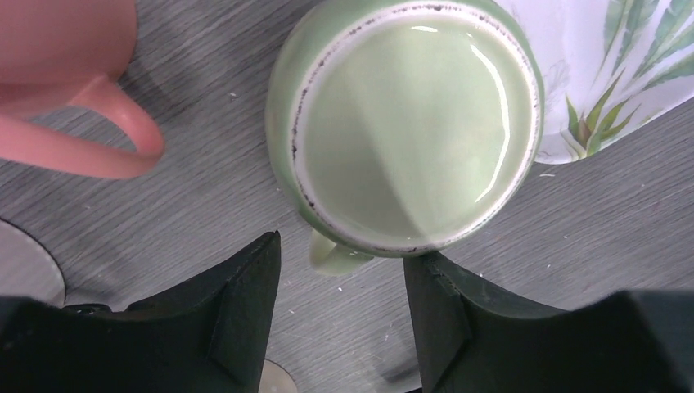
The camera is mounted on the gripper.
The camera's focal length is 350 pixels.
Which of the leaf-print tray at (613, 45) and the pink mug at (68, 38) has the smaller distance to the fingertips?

pink mug

